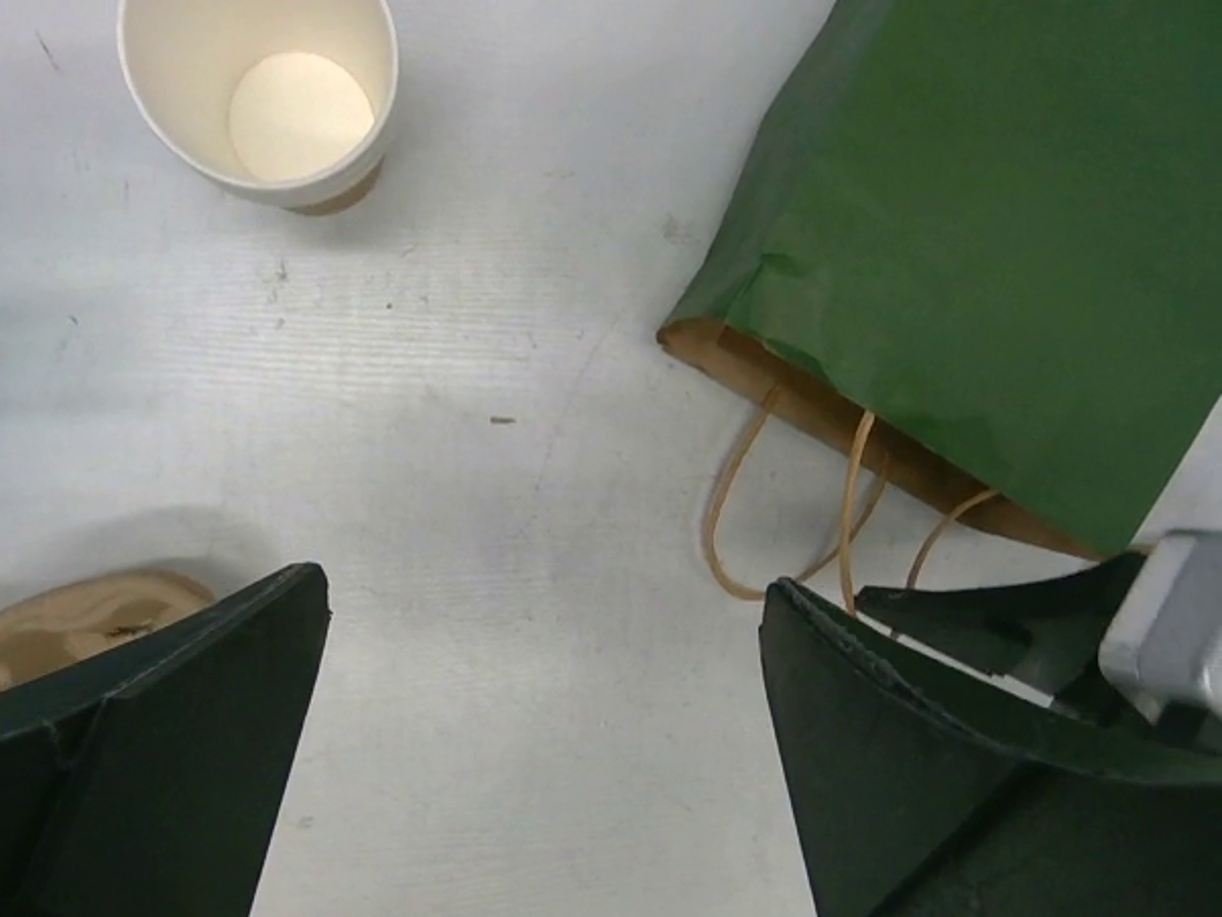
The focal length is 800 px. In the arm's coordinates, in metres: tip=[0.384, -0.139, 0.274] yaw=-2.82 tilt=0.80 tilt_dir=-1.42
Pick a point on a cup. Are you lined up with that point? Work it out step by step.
Cup: pixel (271, 92)
Going straight down, the gripper lands at: (477, 482)
Error right in the picture ≈ -0.089 m
Error up in the picture ≈ 0.170 m
Picture right, in the arm's axes = (cos(yaw), sin(yaw)) = (cos(-2.82), sin(-2.82)) = (-0.949, -0.316)
Picture up, in the arm's axes = (-sin(yaw), cos(yaw)) = (0.316, -0.949)
Move = error right × picture right + error up × picture up = -0.089 × (-0.949, -0.316) + 0.170 × (0.316, -0.949) = (0.138, -0.133) m
Target = tip + move = (0.384, -0.139) + (0.138, -0.133) = (0.522, -0.272) m
Distance to move = √(0.138² + (-0.133)²) = 0.192 m
Lined up (within 0.02 m)? 0.192 ≥ 0.02, so no
